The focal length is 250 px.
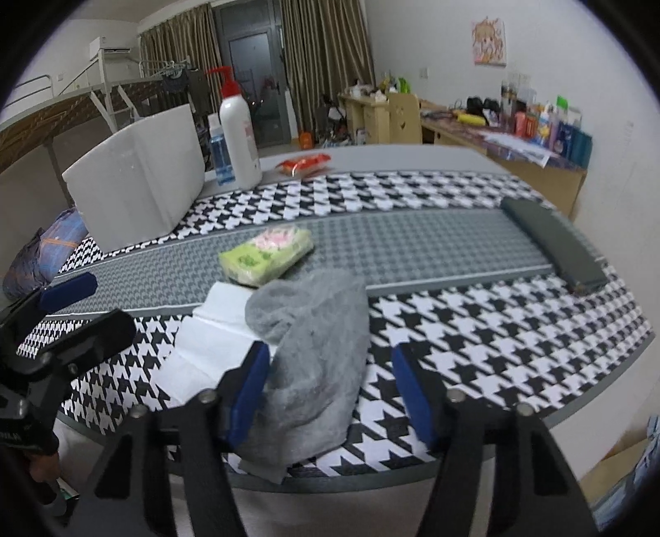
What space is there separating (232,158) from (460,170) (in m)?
0.364

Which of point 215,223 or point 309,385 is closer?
point 309,385

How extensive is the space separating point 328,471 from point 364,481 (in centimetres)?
1.8

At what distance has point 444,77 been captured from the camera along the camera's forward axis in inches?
49.89

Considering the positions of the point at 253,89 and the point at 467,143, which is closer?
the point at 467,143

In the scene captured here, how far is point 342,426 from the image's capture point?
0.109 m

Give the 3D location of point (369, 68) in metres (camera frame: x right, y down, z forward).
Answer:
(0.551, -3.000, 2.597)

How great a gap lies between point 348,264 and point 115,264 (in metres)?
0.322

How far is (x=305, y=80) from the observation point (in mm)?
2695

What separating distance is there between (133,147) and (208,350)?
253 mm

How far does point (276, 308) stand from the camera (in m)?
0.157

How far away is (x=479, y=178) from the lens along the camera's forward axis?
0.336 metres

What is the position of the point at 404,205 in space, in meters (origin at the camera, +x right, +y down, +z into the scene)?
(0.085, -0.088, 0.276)

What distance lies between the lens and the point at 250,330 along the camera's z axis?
16.0 centimetres

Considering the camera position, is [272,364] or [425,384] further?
[272,364]

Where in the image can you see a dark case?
(553, 244)

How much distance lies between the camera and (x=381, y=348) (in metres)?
0.151

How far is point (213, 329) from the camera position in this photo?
0.515ft
